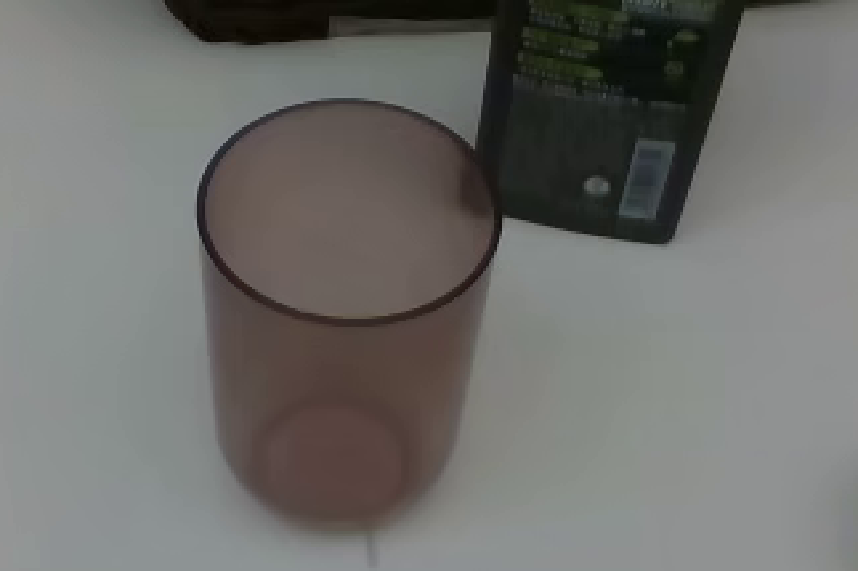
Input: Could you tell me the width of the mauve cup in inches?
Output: 2.4
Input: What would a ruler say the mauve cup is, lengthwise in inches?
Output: 4.2
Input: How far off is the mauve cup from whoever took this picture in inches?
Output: 15.3
